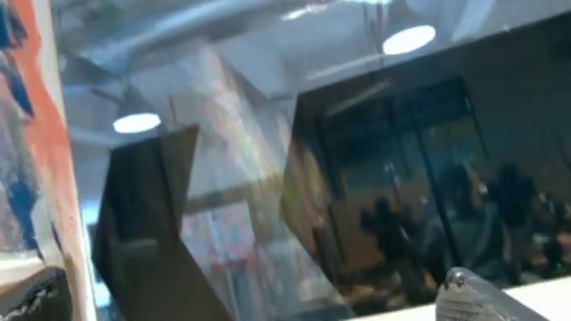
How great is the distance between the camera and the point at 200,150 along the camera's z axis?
94.0 cm

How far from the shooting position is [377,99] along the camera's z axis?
89.4 centimetres

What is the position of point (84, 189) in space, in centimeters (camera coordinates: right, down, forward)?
(-43.5, 6.2, 97.8)

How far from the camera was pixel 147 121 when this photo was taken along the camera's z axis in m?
0.97

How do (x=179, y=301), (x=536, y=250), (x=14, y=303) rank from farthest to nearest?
(x=179, y=301)
(x=536, y=250)
(x=14, y=303)

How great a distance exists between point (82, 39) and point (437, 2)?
2.526ft

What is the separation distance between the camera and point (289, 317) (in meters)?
0.88

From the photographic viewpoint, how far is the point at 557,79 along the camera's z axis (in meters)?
0.84

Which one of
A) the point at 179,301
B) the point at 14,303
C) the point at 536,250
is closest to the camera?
the point at 14,303

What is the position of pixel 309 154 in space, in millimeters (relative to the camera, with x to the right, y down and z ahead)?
(43, -12, 904)

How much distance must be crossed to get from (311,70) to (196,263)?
444 mm

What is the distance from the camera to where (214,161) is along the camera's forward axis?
0.93 meters

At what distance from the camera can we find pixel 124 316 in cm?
93.5

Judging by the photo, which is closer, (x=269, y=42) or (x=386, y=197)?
(x=386, y=197)

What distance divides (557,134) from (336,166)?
38.5 centimetres

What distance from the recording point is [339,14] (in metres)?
0.92

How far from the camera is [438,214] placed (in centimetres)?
85.4

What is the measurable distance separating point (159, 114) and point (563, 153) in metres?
0.76

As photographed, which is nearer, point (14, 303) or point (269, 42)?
point (14, 303)

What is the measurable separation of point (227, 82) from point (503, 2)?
0.55m

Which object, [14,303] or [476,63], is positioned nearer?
[14,303]

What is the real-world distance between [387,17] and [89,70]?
0.65 metres

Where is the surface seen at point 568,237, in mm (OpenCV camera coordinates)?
(470, 127, 816)
